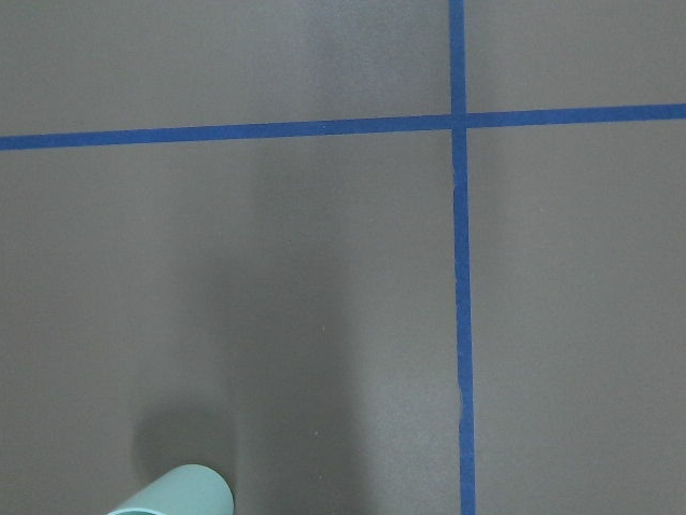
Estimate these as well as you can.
Operator: how far away is pixel (453, 63) from the camera in this shot
In centimetres, please.
Robot: In camera coordinates, pixel (453, 63) has a depth of 33.7 cm.
Operator: What's the 3D distance pixel (453, 63) to pixel (467, 280) (centimetres)?
Robot: Between pixel (453, 63) and pixel (467, 280), the distance is 14.8 cm.
Operator: Tell me the distance from the camera to pixel (467, 280). In centimetres, please.
Robot: As far as I can tell, pixel (467, 280) is 33.9 cm from the camera.
Operator: Tell me the distance from the camera to pixel (325, 91). In centimetres, please.
Robot: From the lens, pixel (325, 91) is about 34.4 cm away.
Operator: Camera-to-pixel (138, 432) range (centimetres)?
Robot: Pixel (138, 432) is at a depth of 36.0 cm.
Operator: Less than 60 cm between the lens and pixel (138, 123)? (yes/no)
Robot: Yes.
Operator: For the log: distance between pixel (138, 123) and pixel (507, 65) (centimetres)?
Robot: The straight-line distance between pixel (138, 123) and pixel (507, 65) is 26.1 cm.
Operator: Estimate the distance from the camera to pixel (480, 159). In centimetres, please.
Robot: Relative to the camera, pixel (480, 159) sits at a depth of 33.7 cm.
